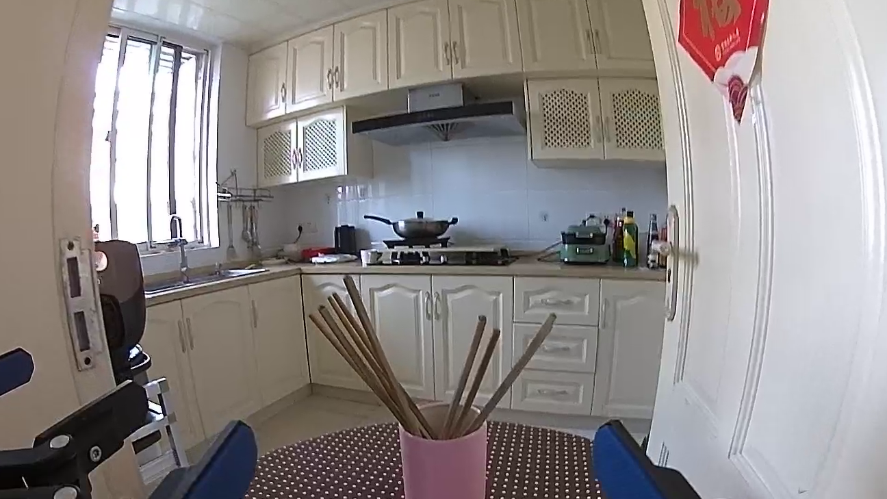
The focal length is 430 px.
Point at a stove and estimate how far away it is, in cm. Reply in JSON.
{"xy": [416, 254], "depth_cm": 226.2}
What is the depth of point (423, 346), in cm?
215.0
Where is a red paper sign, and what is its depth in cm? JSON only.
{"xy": [708, 18], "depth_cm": 44.2}
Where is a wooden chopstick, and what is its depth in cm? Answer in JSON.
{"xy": [446, 430], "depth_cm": 35.7}
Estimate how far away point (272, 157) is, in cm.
261.9
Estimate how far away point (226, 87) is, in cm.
231.6
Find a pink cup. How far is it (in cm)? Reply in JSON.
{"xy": [443, 473], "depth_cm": 34.8}
